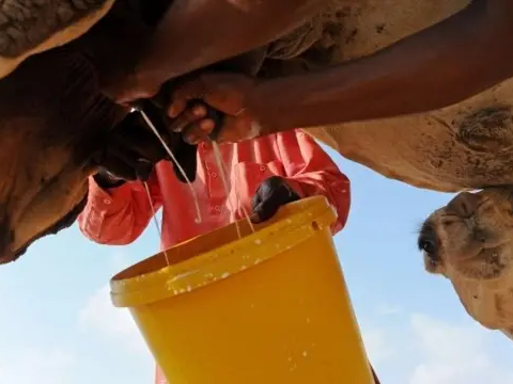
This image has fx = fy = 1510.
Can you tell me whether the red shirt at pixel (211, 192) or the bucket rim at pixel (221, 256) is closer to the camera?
the bucket rim
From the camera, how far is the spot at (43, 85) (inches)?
79.2 in
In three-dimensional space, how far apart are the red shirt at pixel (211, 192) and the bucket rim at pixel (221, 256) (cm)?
103.2 cm
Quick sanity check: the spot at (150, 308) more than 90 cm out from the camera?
yes
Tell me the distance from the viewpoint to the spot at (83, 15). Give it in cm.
184.6 cm
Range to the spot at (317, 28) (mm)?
2204 mm
